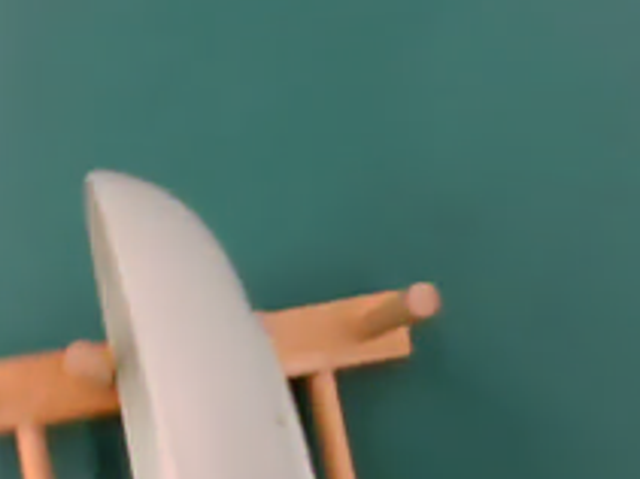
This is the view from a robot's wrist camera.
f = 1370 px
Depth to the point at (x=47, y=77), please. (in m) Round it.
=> 0.47 m
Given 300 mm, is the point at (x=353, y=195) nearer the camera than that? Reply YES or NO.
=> NO
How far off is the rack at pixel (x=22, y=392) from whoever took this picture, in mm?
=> 442 mm
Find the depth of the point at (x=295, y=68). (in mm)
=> 477 mm
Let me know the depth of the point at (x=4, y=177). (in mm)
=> 470 mm
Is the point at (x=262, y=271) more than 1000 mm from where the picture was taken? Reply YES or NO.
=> NO
